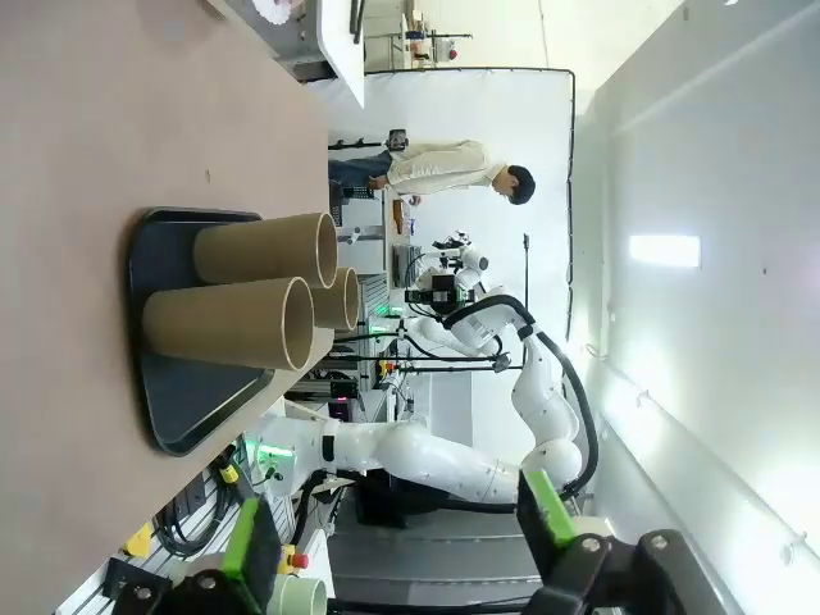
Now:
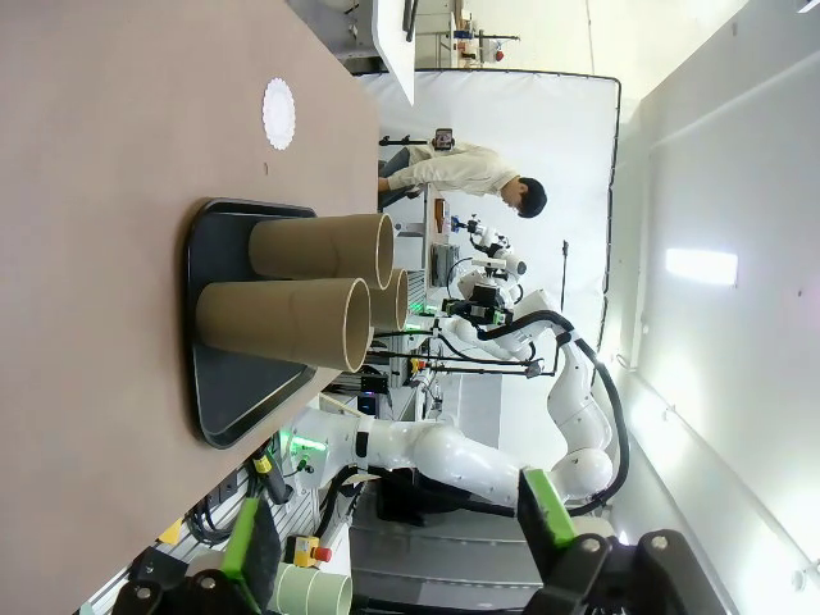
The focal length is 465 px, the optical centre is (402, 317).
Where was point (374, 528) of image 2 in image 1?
[355, 533]
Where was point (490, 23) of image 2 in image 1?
[442, 23]
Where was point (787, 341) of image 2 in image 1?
[755, 318]
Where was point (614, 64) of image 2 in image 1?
[568, 57]
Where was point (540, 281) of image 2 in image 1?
[502, 276]
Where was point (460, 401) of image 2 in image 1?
[431, 401]
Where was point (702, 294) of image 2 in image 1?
[667, 278]
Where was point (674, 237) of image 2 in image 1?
[636, 224]
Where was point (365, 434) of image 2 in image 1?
[331, 438]
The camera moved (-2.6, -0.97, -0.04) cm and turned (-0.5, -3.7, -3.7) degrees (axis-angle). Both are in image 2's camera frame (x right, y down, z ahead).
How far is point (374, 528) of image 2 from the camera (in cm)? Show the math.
Match in image 1: (355, 533)
Lens distortion: too large to triangulate
Depth by eye ≈ 414.5 cm
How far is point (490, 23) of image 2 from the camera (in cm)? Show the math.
Match in image 1: (442, 23)
Lens distortion: too large to triangulate
Depth by eye ≈ 428.4 cm
